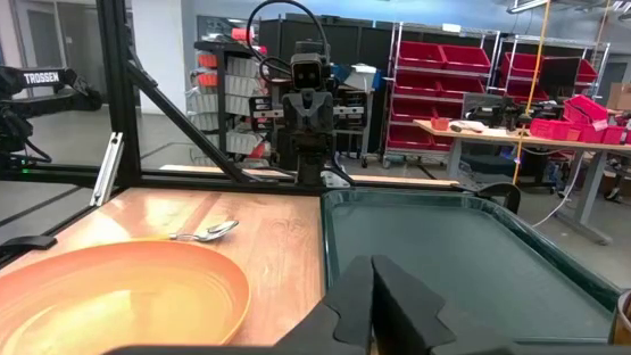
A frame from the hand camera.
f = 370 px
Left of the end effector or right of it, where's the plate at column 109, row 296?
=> Left.
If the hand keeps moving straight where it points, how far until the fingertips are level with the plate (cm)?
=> ~24.0cm.
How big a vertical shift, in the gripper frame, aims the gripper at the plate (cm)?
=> Down: 17.3cm.
